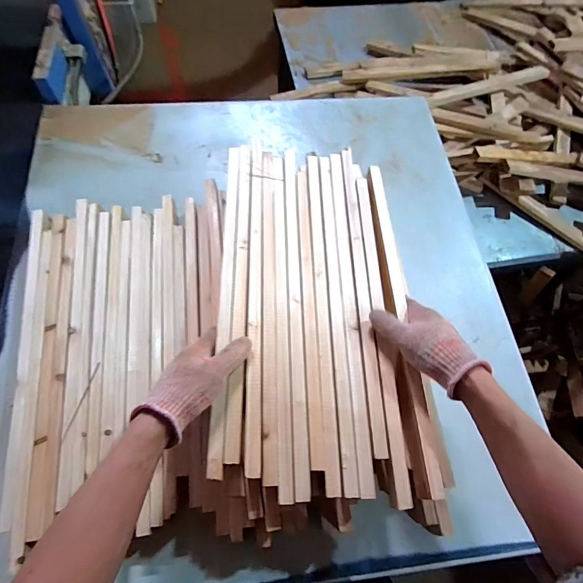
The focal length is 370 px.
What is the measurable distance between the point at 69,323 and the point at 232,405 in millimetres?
303

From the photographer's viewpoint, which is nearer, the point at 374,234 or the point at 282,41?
the point at 374,234

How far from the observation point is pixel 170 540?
0.46 m

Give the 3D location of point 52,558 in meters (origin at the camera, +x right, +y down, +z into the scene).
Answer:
(-0.197, 0.221, 0.288)

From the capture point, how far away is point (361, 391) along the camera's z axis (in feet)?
1.46

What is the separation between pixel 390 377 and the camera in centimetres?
45.2

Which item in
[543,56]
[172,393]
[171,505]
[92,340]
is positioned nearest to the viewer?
[172,393]

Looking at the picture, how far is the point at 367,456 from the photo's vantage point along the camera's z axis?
0.41m

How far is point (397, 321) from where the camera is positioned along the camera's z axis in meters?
0.45

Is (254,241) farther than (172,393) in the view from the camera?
Yes

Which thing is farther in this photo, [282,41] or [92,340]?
[282,41]

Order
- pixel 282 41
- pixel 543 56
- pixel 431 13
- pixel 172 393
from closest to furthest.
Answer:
pixel 172 393, pixel 543 56, pixel 282 41, pixel 431 13

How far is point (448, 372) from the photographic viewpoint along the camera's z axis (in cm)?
40.4

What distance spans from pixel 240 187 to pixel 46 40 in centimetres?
61.7

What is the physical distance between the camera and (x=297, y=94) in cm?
125.4

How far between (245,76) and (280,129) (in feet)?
4.58

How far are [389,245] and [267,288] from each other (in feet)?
0.62

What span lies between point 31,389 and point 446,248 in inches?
27.69

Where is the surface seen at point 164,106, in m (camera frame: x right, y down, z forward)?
(-0.277, -0.401, 0.842)

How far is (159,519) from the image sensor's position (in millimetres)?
438

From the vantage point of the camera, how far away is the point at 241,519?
1.440 ft

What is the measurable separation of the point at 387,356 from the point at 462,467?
0.755 ft

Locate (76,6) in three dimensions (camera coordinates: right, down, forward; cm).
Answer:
(-46.9, -61.8, 86.4)
